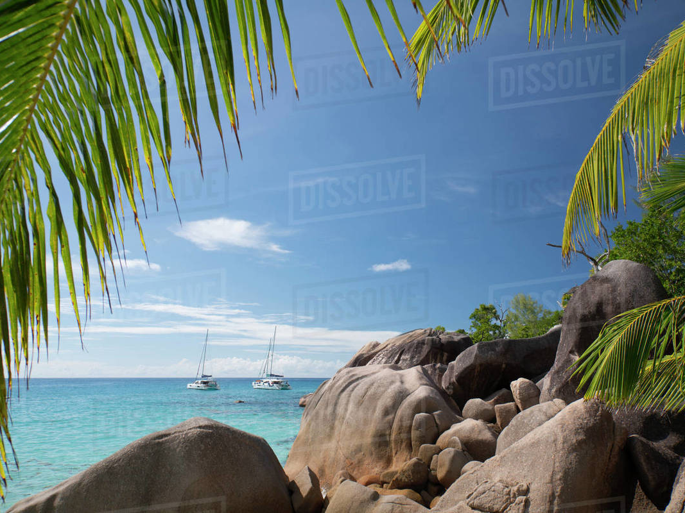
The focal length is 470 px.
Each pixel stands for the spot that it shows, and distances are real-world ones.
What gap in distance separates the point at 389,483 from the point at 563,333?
14.4ft

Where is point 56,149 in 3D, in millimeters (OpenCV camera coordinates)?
(-755, -284, 1258)

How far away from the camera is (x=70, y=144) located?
127cm

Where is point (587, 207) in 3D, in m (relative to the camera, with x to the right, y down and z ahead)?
(2.32, -0.46, 4.40)

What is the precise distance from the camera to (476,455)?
7867 millimetres

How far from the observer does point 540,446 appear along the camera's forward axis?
200 inches

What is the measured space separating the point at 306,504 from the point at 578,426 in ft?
12.7

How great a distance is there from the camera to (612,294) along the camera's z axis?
8539mm

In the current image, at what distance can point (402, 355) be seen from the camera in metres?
19.7

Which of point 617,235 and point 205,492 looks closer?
point 205,492

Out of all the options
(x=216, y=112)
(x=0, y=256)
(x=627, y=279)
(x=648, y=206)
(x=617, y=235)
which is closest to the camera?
(x=216, y=112)

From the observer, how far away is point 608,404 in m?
4.87

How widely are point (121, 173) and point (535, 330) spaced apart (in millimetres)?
40861

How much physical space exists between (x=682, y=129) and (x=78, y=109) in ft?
12.9

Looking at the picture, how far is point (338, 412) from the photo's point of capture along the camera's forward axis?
32.2 feet

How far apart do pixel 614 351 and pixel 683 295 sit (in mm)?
726

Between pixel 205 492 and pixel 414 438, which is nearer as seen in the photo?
pixel 205 492

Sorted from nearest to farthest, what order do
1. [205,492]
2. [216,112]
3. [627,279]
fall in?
[216,112] < [205,492] < [627,279]

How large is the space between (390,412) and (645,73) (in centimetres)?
714

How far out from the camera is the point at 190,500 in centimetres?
573

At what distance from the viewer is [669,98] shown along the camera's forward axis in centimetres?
353

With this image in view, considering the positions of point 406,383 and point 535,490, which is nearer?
point 535,490

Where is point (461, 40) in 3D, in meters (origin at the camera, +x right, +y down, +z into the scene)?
(1.10, -2.00, 4.34)
